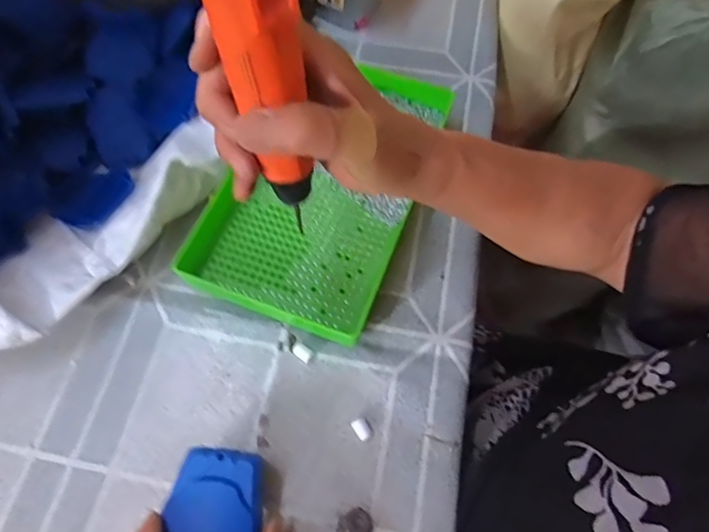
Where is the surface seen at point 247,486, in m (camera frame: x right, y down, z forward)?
(-0.065, 0.133, 0.285)

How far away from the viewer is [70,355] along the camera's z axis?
34.8 cm

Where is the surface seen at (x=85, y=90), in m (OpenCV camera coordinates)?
(-0.222, -0.145, 0.390)

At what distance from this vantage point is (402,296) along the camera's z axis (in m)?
0.38

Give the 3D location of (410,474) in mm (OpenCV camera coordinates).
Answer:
(38, 140, 318)

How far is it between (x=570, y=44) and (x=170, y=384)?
1.615 ft

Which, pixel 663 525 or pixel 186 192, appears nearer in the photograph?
pixel 663 525

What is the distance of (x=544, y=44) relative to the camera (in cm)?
48.1

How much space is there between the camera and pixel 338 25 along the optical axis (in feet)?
1.59

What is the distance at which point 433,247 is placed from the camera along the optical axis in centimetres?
39.0

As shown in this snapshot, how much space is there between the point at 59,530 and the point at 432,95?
0.43 m

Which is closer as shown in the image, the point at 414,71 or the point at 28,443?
the point at 28,443

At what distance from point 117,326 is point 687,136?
0.58 metres

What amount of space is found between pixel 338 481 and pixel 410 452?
5.3 centimetres

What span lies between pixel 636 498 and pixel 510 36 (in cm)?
45.1

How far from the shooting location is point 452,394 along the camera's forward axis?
0.34 m

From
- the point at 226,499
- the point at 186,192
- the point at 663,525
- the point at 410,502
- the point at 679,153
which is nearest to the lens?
the point at 663,525

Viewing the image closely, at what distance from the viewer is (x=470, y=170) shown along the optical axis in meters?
0.27

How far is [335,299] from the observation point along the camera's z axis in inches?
14.25

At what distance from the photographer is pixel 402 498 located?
0.31 m

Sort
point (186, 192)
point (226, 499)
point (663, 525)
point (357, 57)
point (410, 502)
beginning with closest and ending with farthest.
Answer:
point (663, 525) < point (226, 499) < point (410, 502) < point (186, 192) < point (357, 57)

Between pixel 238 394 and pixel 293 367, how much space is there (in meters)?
0.04

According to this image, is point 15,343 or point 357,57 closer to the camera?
point 15,343
